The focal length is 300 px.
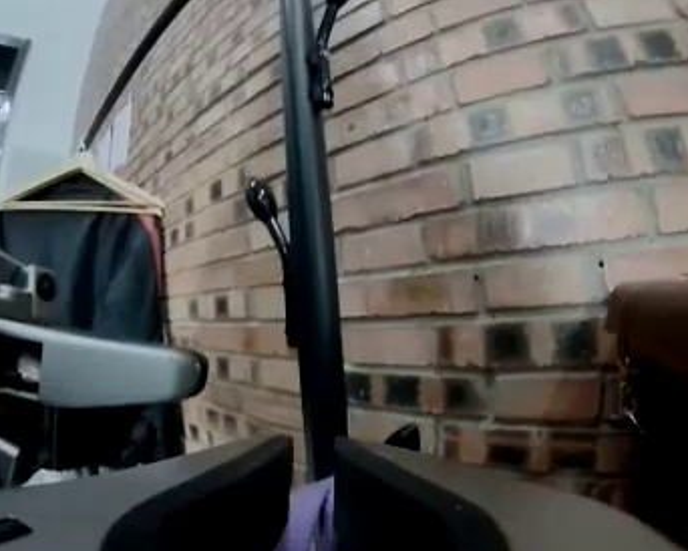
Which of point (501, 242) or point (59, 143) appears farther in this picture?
point (59, 143)

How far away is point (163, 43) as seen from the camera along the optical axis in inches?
32.47

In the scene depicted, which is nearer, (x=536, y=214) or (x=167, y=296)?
(x=536, y=214)

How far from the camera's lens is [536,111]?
0.293 meters

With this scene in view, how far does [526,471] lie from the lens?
0.289 meters

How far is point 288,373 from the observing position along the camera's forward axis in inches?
18.93

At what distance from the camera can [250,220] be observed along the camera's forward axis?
535 millimetres

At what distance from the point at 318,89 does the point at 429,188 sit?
0.227 m

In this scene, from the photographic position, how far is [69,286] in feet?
1.817

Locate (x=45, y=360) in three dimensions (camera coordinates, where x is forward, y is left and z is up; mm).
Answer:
(93, 127, -36)

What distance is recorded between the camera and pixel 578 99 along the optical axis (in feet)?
0.877

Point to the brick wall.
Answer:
(640, 73)

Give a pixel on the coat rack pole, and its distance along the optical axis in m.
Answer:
[306,214], 0.165 m

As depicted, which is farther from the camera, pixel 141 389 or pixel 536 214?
pixel 536 214

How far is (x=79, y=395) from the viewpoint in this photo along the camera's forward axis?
3.95 inches

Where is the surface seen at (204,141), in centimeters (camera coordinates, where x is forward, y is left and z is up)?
(63.2, 31.9, 31.3)

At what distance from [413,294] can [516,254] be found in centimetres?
12.7

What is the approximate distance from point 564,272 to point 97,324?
870 millimetres

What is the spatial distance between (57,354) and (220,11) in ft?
3.118
